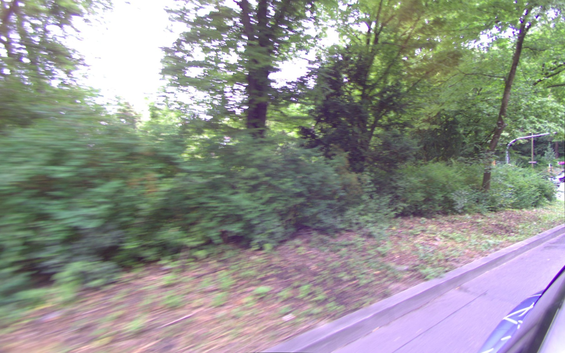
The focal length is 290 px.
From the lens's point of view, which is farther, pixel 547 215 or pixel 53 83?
pixel 547 215

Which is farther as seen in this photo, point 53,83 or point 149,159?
point 53,83

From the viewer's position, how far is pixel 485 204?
387 inches

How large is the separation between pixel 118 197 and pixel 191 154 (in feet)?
6.24

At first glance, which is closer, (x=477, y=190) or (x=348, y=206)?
(x=348, y=206)

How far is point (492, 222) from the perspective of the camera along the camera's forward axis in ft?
26.3

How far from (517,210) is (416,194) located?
18.8ft

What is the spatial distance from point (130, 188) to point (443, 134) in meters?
18.1

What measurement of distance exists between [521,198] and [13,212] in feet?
50.3

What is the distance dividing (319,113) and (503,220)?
5948 mm

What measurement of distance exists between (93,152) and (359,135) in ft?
21.8

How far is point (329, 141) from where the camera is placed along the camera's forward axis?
8647 mm

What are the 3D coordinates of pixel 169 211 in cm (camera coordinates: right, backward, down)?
(-155, -417, 53)

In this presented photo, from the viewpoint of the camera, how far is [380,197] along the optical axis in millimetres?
8055

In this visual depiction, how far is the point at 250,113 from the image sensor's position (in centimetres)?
665

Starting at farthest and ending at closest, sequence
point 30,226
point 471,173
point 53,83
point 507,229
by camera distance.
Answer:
point 471,173, point 507,229, point 53,83, point 30,226

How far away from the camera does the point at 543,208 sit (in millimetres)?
11832

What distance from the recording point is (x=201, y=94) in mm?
3852

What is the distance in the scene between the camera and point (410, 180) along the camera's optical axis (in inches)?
337

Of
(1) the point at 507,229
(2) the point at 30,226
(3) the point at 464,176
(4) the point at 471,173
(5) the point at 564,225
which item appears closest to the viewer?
(2) the point at 30,226

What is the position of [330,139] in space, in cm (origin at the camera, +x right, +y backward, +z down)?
(148, -841, -93)

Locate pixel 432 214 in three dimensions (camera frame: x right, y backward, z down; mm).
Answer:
(4742, -8991, 1220)

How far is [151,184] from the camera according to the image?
138 inches
